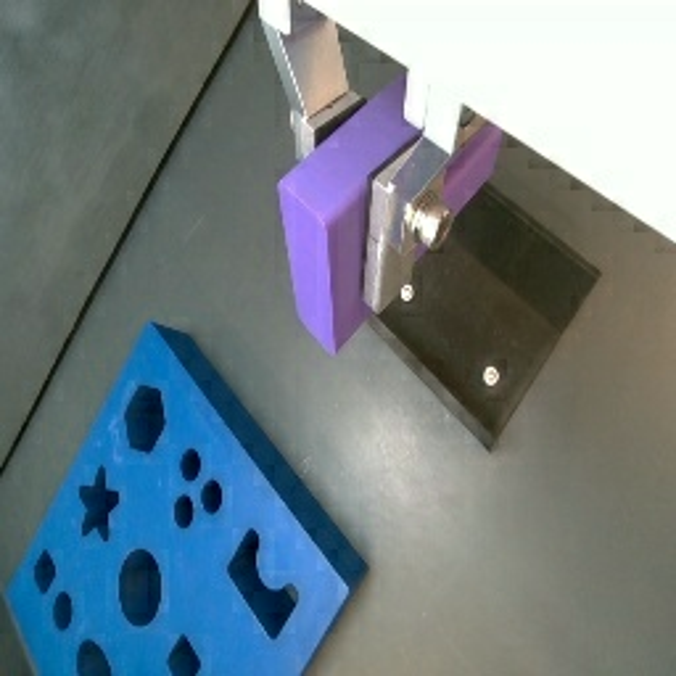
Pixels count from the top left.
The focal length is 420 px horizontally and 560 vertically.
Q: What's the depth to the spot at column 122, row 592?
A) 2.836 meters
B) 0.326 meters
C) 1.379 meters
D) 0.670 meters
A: B)
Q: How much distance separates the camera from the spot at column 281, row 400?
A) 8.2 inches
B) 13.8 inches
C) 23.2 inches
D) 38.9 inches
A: B)
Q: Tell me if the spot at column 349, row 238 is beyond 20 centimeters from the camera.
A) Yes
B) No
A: B)
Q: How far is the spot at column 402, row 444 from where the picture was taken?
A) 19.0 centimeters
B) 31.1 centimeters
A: B)
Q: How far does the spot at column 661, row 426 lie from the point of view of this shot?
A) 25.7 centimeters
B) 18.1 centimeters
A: A)
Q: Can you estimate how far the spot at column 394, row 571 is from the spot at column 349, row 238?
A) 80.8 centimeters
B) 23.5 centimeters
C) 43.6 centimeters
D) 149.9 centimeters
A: B)
